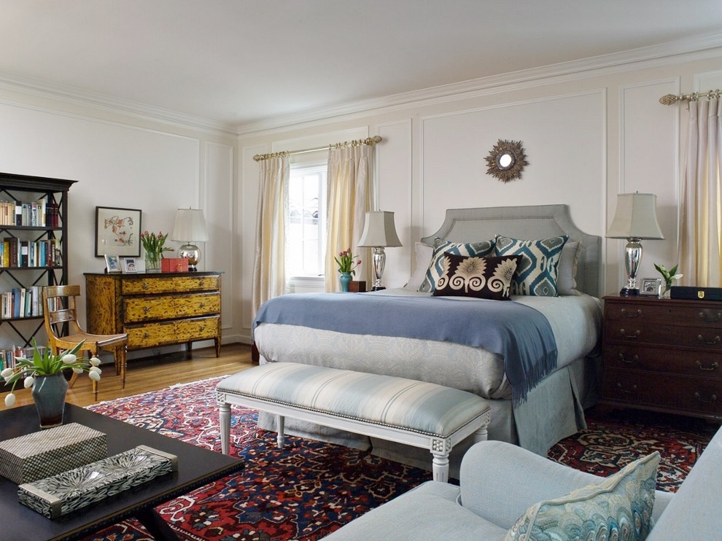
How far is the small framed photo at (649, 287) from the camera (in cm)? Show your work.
Edges: (639, 287), (661, 287)
Real size ≈ 14.3 cm
Apparent size = 661 − 639 = 22 px
Focal length ≈ 550 px
Distance = focal length × real size / apparent size = 550 × 14.3 / 22 = 357.5 cm
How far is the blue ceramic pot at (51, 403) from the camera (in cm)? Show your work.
Edges: (49, 374), (49, 427)
Real size ≈ 19.1 cm
Apparent size = 427 − 374 = 53 px
Distance = focal length × real size / apparent size = 550 × 19.1 / 53 = 198.2 cm
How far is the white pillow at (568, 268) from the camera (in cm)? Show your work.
Edges: (570, 240), (566, 295)
Real size ≈ 39.5 cm
Apparent size = √((570 − 566)² + (295 − 240)²) = 55 px
Distance = focal length × real size / apparent size = 550 × 39.5 / 55 = 395.0 cm
